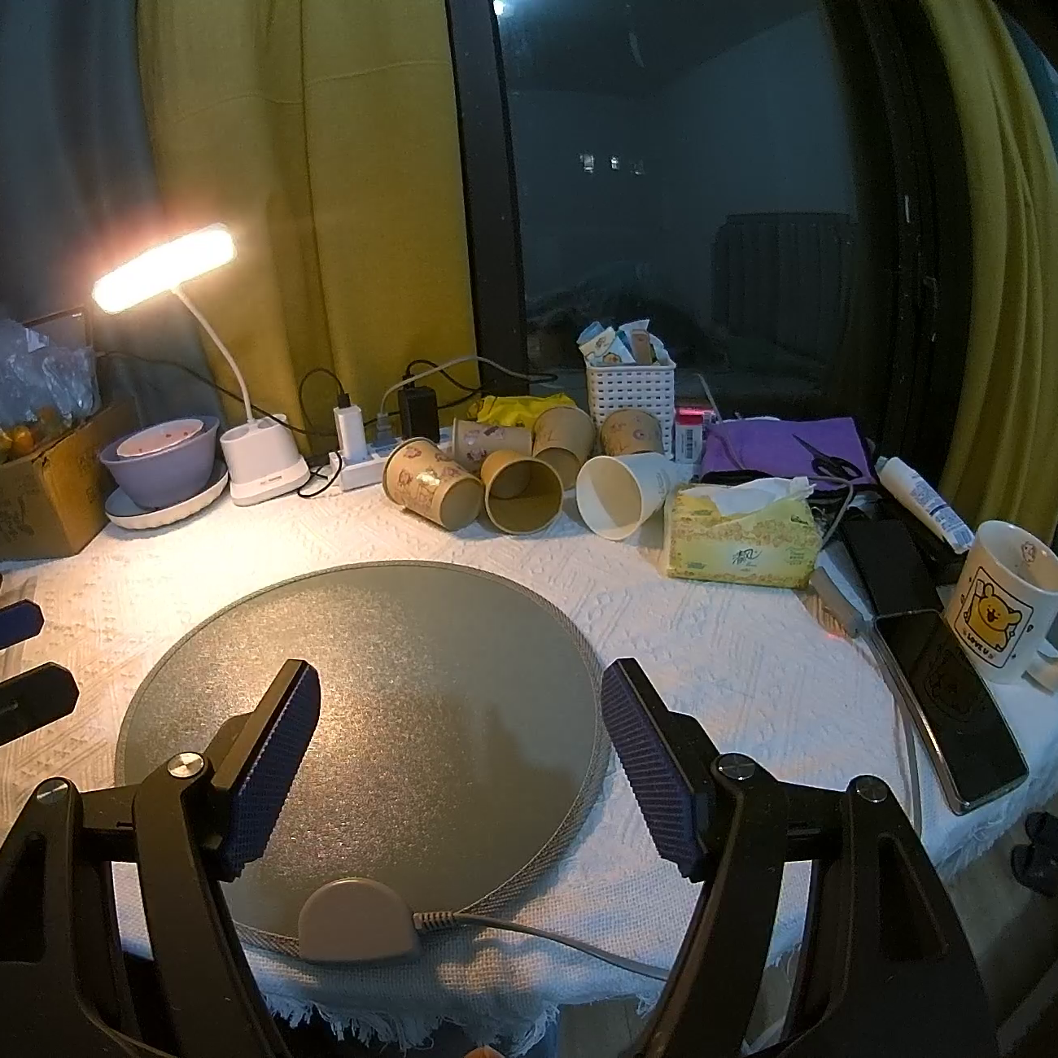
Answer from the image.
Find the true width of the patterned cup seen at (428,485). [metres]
About 0.062 metres.

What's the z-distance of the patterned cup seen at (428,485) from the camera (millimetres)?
About 445 millimetres.

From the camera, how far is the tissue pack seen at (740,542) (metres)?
About 0.321 metres.

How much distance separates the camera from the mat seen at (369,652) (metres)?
About 0.325 metres.

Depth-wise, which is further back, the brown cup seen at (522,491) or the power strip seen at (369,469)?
The power strip.

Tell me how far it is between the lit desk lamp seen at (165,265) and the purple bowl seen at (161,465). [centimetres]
About 22.8 centimetres.

